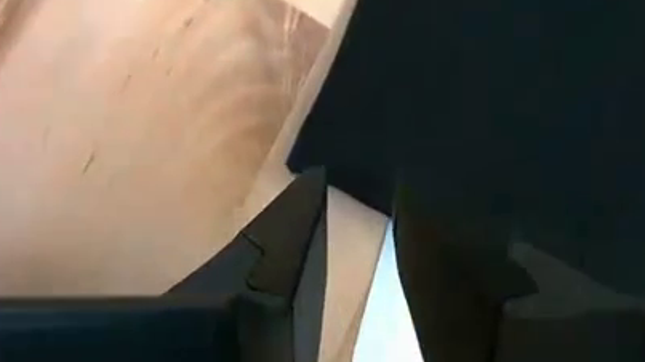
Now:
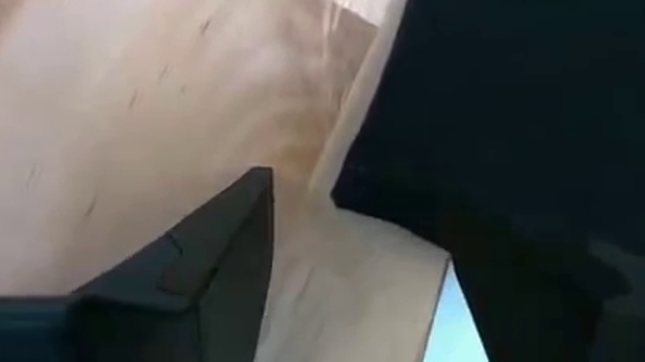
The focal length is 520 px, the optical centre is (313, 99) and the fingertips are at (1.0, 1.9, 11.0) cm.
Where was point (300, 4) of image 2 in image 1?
[266, 7]
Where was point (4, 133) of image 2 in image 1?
[29, 99]
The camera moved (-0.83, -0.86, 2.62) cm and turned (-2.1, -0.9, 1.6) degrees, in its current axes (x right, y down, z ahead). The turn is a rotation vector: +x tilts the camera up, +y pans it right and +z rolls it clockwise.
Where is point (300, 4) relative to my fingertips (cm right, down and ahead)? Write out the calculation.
In image 1: (266, 7)
Lens distortion: small
With the camera's turn undone = (266, 7) rotated by (2.1, 0.9, -1.6) degrees = (271, -11)
Shift in x = 271 - 300 = -29 px
Pixels from centre = 271 - 313 = -42 px
Depth = (focal length · move right - pixels from centre · move ahead) / shift = (520 · (-0.83) - (-42) · 2.62) / (-29) = (-431.6 - (-110.04)) / (-29) = -321.56 / (-29) = 11.1 cm
Right of the camera = (x - centre x) · depth / focal length = (300 - 313) · 11.1 / 520 = -0.3 cm
Down from the camera = (y - centre y) · depth / focal length = (4 - 99) · 11.1 / 520 = -2.0 cm
Offset = (right, down, depth) - fingertips = (-0.3, -2.0, 11.1) - (1.0, 1.9, 11.0) = (-1.3, -3.9, 0.1) cm
Between the fingers? no
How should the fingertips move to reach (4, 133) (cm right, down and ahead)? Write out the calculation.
In image 1: (29, 99)
Lens distortion: small
With the camera's turn undone = (29, 99) rotated by (2.1, 0.9, -1.6) degrees = (39, 88)
Shift in y = 88 - 133 = -45 px
Pixels from centre = 88 - 99 = -11 px
Depth = (focal length · move down - pixels from centre · move ahead) / shift = (520 · (-0.86) - (-11) · 2.62) / (-45) = (-447.2 - (-28.82)) / (-45) = -418.38 / (-45) = 9.3 cm
Right of the camera = (x - centre x) · depth / focal length = (4 - 313) · 9.3 / 520 = -5.5 cm
Down from the camera = (y - centre y) · depth / focal length = (133 - 99) · 9.3 / 520 = 0.6 cm
Offset = (right, down, depth) - fingertips = (-5.5, 0.6, 9.3) - (1.0, 1.9, 11.0) = (-6.5, -1.3, -1.7) cm
Between the fingers? no
